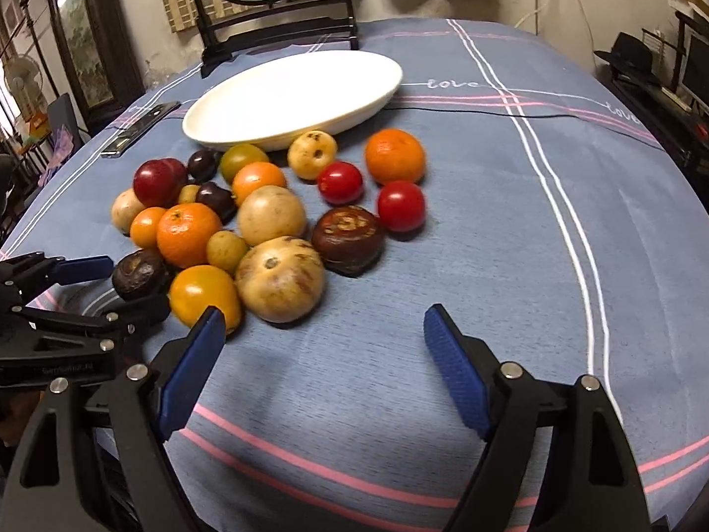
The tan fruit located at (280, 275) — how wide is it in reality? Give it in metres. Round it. 0.04m
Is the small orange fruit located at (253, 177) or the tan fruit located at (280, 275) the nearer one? the tan fruit
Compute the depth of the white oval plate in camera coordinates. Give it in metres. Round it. 0.35m
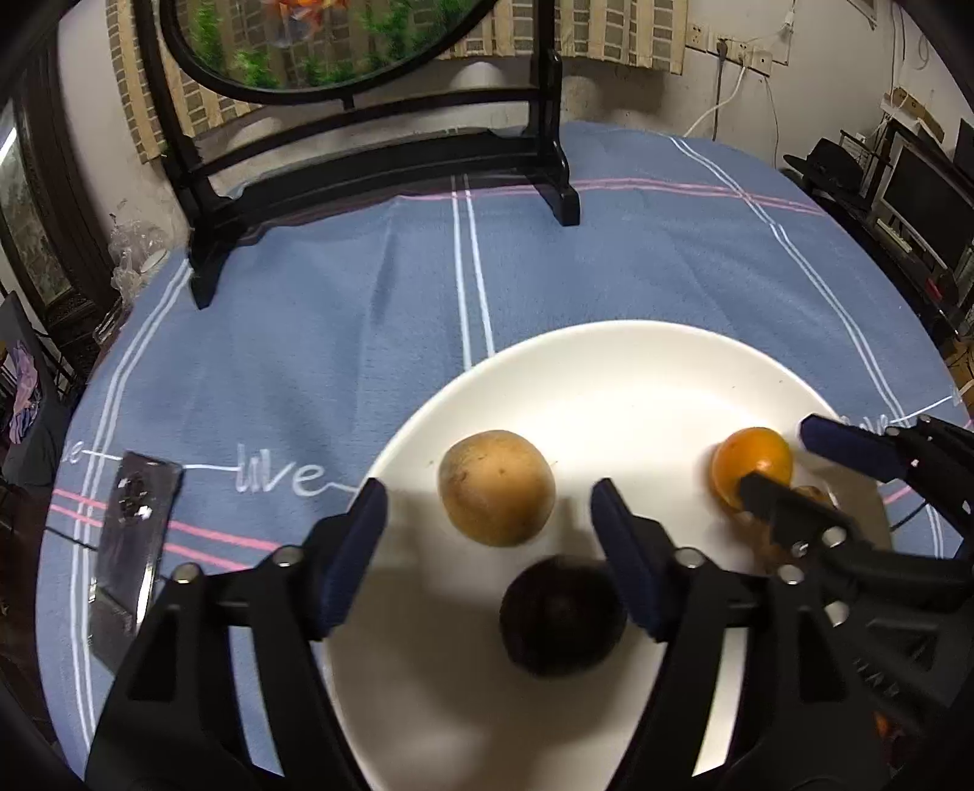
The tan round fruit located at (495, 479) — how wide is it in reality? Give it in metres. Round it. 0.04m
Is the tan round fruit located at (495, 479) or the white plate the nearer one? the tan round fruit
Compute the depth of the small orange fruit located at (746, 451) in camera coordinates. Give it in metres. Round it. 0.12m
